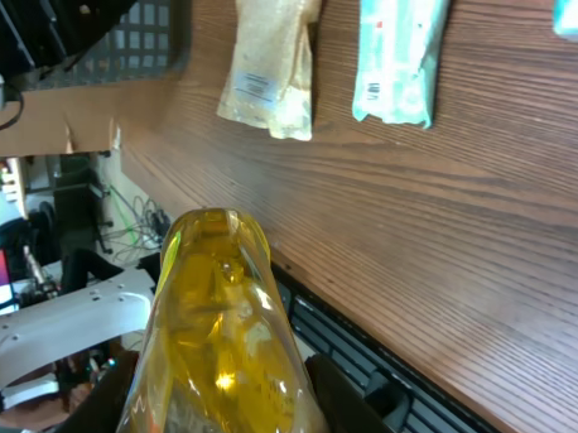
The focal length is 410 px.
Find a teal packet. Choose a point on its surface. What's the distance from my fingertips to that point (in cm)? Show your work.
Where the fingertips would meet: at (236, 375), depth ≈ 9.5 cm
Teal packet: at (401, 24), depth ≈ 32.4 cm
Ahead = object depth - fingertip depth = 32.4 - 9.5 = 22.9 cm
Right of the fingertips ≈ 13.1 cm
Down from the fingertips ≈ -19.5 cm
Distance = √(ahead² + right² + down²) = √(22.9² + 13.1² + (-19.5)²) = 32.8 cm
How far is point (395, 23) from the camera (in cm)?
32.9
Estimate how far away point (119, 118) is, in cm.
95.3
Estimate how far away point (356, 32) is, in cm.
39.0
